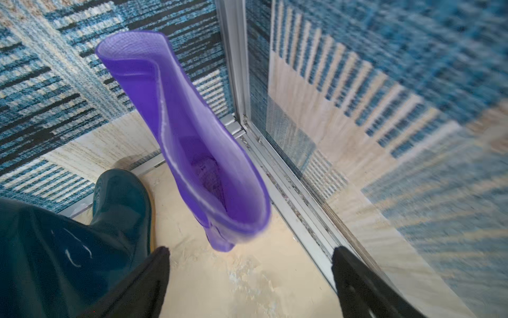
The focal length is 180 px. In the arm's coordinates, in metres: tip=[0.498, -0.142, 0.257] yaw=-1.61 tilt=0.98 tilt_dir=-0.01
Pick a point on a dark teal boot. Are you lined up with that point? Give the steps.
Dark teal boot: at (64, 261)
Going straight down, the gripper lands at: (258, 265)
Error right in the picture ~ -0.185 m
Error up in the picture ~ 0.000 m
Picture right, in the arm's axes = (cos(yaw), sin(yaw)) = (cos(-1.61), sin(-1.61)) = (-0.039, -0.999)
Picture up, in the arm's axes = (-sin(yaw), cos(yaw)) = (0.999, -0.039)
Move = error right * picture right + error up * picture up = -0.185 * (-0.039, -0.999) + 0.000 * (0.999, -0.039) = (0.007, 0.185) m
New position = tip + move = (0.498, -0.142) + (0.007, 0.185) = (0.505, 0.043) m
Length of the move = sqrt(0.007**2 + 0.185**2) = 0.185 m
Lined up (within 0.02 m)? 0.185 >= 0.02, so no
